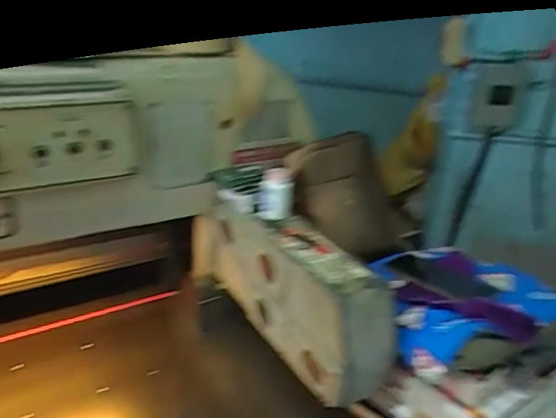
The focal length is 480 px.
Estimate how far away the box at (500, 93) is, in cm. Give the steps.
Edges: (509, 63), (490, 131)
True size ≈ 21.1 cm
Size in the image = √((509 - 490)² + (131 - 63)²) = 71 px
Distance from the camera = focal length × true size / size in the image = 480 × 21.1 / 71 = 142.6 cm
